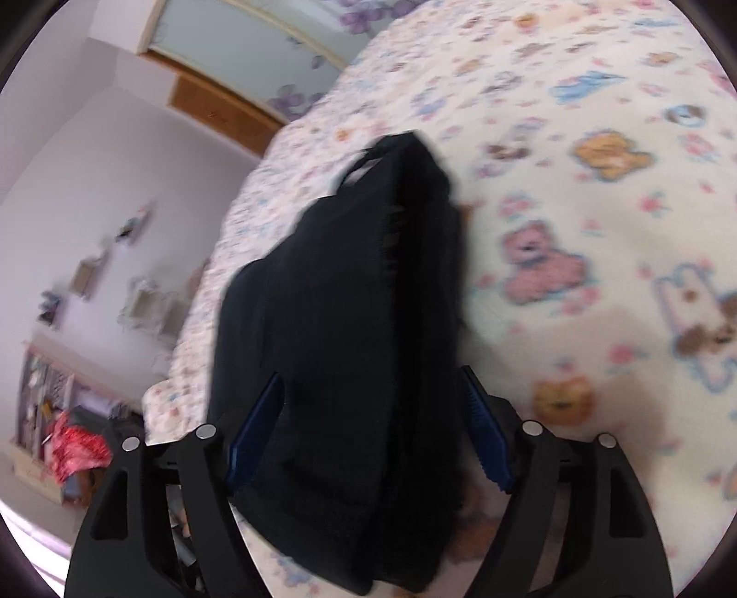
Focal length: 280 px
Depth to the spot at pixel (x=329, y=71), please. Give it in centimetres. 159.1
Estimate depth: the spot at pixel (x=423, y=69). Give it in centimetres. 27.0
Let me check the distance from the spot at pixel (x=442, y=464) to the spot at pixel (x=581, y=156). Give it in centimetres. 14.0
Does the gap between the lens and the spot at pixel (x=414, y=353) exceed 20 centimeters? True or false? False
